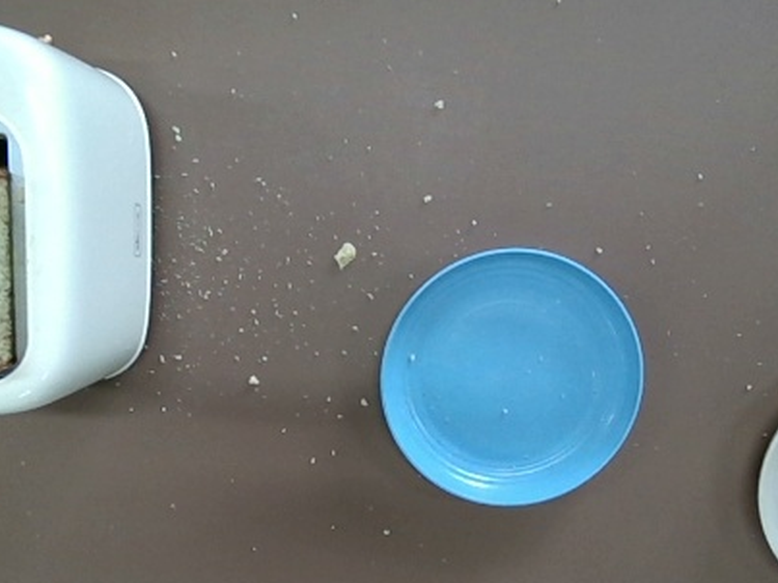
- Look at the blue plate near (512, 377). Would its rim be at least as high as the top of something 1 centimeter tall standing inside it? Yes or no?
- Yes
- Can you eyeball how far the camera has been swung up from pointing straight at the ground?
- 4 degrees
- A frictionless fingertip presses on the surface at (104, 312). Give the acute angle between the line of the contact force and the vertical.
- 89 degrees
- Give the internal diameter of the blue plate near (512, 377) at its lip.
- 18 centimeters
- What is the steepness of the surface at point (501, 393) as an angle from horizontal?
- 0 degrees
